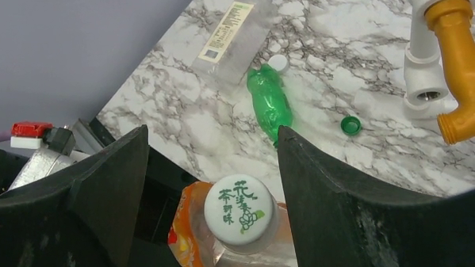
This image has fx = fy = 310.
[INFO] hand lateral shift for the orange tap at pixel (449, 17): 16.0 cm right.
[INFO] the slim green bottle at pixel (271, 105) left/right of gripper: Right.
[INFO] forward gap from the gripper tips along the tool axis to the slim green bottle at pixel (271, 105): 23.8 cm.
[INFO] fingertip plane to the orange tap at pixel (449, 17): 9.4 cm.
